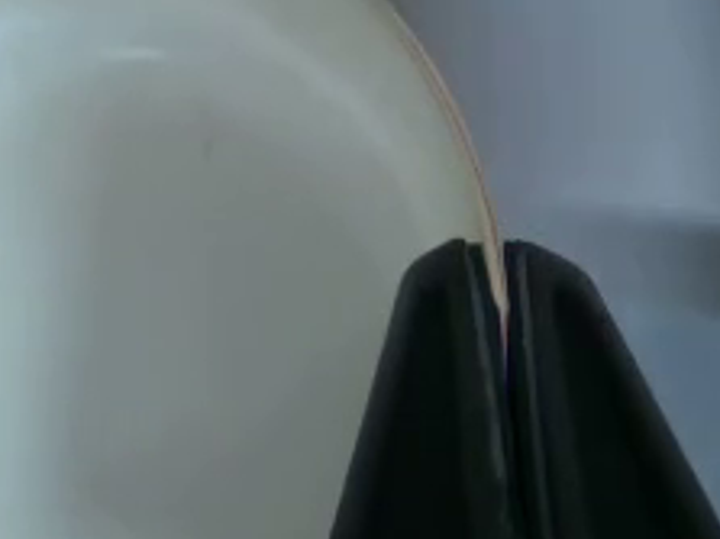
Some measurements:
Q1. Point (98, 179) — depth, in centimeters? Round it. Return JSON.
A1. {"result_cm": 17}

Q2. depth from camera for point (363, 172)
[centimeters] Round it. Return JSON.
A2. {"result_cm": 15}

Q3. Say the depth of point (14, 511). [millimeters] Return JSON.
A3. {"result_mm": 169}

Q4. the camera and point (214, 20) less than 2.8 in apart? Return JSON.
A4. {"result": false}

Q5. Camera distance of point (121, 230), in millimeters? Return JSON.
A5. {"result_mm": 172}

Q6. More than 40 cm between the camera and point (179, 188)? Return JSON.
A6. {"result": false}

